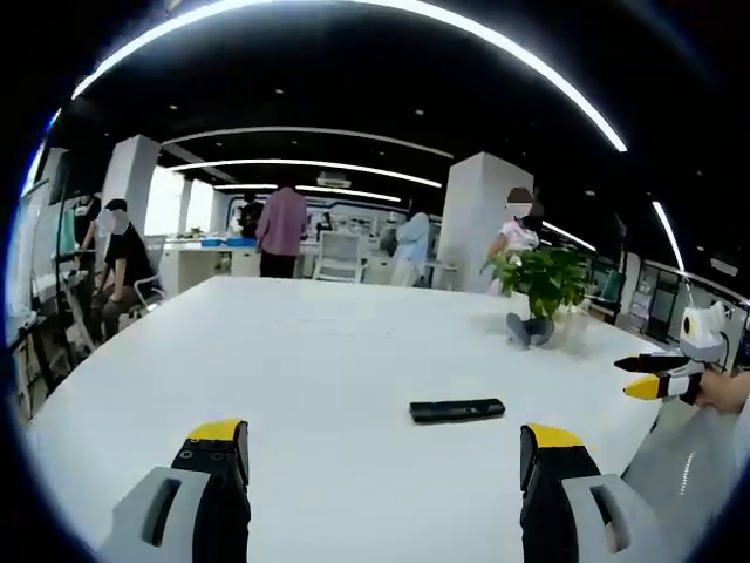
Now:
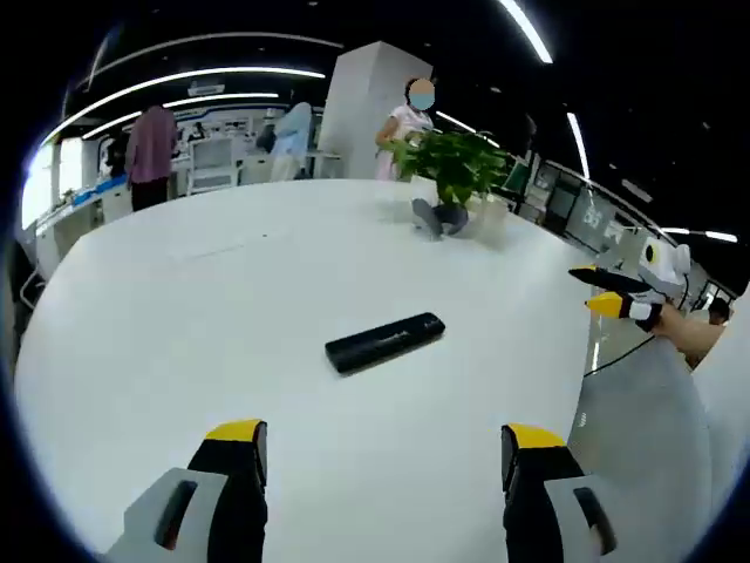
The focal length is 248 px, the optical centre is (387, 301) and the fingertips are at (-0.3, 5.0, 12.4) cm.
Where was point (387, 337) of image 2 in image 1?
[459, 408]
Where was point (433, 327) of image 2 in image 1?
[495, 408]
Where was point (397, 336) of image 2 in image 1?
[467, 409]
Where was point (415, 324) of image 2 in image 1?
[483, 404]
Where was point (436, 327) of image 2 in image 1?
[498, 409]
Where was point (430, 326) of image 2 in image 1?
[494, 407]
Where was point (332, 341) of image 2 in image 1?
[415, 402]
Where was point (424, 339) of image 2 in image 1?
[487, 415]
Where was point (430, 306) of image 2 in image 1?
[499, 394]
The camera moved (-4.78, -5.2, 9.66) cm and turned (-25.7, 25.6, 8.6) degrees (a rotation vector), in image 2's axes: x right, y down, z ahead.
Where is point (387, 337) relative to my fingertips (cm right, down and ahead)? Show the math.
In image 1: (459, 408)
Lens distortion: too large to triangulate
Depth ≈ 27.6 cm
Right of the camera = (x − centre x) × depth ÷ focal length = (387 − 387) × 27.6 ÷ 248 = 0.0 cm
Down from the camera = (y − centre y) × depth ÷ focal length = (337 − 301) × 27.6 ÷ 248 = 4.0 cm
Offset = (right, down, depth) − fingertips = (0.0, 4.0, 27.6) − (-0.3, 5.0, 12.4) = (0.3, -1.0, 15.2) cm
Between the fingers? no
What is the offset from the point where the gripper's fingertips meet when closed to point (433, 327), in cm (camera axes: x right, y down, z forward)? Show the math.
In image 1: (495, 408)
Lens distortion: too large to triangulate
Depth ≈ 30.5 cm
Right of the camera = (x − centre x) × depth ÷ focal length = (433 − 387) × 30.5 ÷ 248 = 5.7 cm
Down from the camera = (y − centre y) × depth ÷ focal length = (327 − 301) × 30.5 ÷ 248 = 3.2 cm
Offset = (right, down, depth) − fingertips = (5.7, 3.2, 30.5) − (-0.3, 5.0, 12.4) = (6.0, -1.8, 18.1) cm
Between the fingers? no
